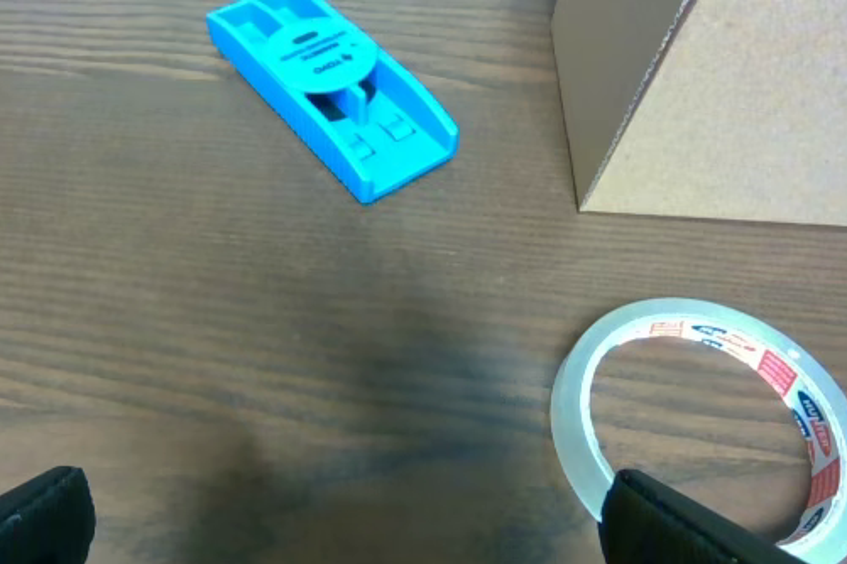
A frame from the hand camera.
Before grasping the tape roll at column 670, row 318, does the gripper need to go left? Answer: Nope
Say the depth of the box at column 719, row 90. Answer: 17.3 centimeters
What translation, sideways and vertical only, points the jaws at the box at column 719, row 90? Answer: Right 12.0 centimeters / up 5.8 centimeters
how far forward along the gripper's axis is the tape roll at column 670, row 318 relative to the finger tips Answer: 10.3 centimeters
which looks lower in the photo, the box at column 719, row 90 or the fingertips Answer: The fingertips
